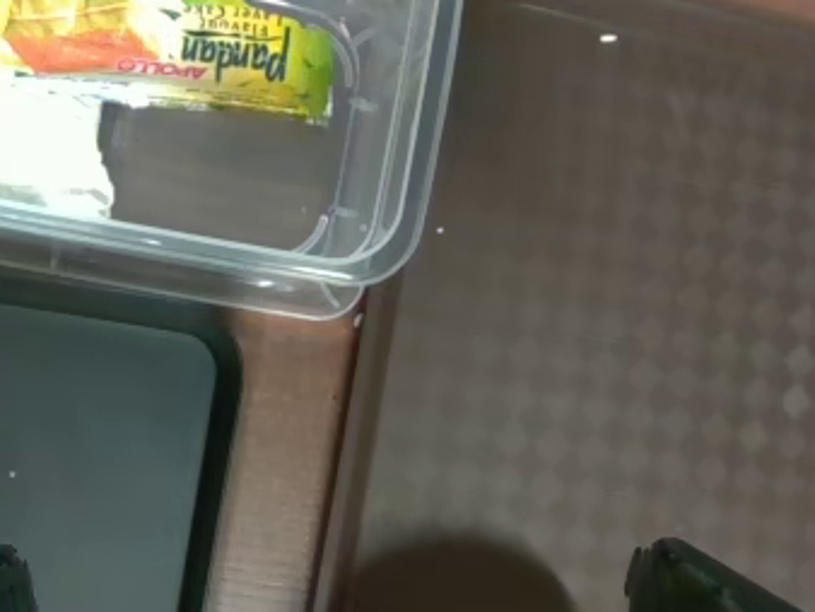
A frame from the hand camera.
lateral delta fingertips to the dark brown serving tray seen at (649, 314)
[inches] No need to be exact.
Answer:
It comes to 5 inches right.
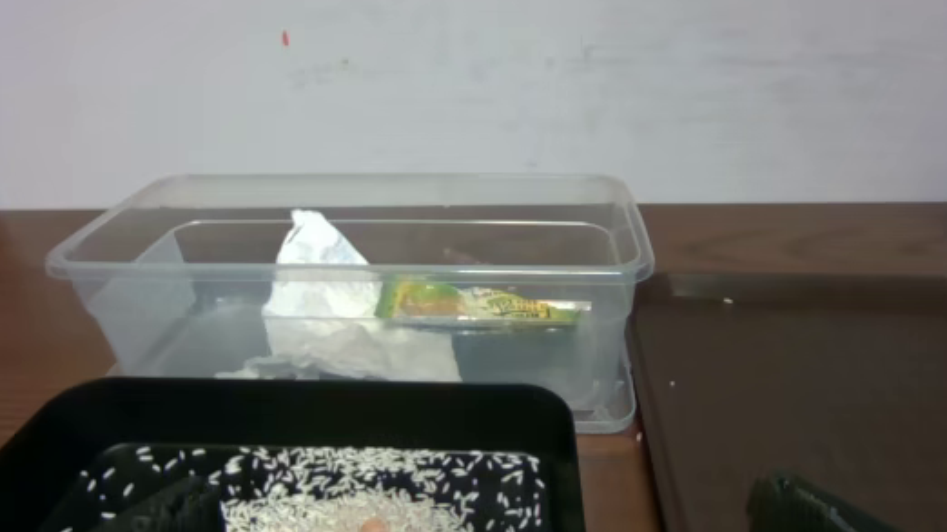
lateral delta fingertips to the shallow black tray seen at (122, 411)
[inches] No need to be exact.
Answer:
It comes to 8 inches left.
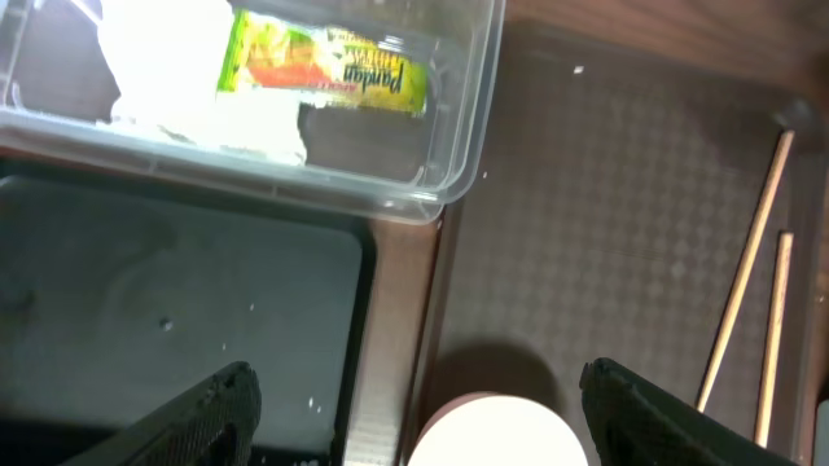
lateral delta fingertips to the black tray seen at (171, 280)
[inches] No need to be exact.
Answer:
It comes to 7 inches left.
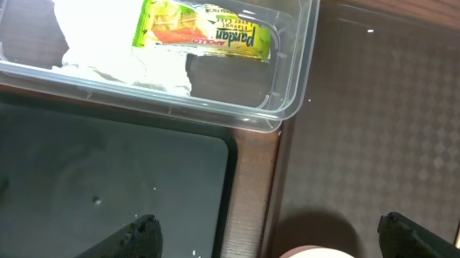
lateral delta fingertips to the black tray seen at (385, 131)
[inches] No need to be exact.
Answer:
It comes to 5 inches right.
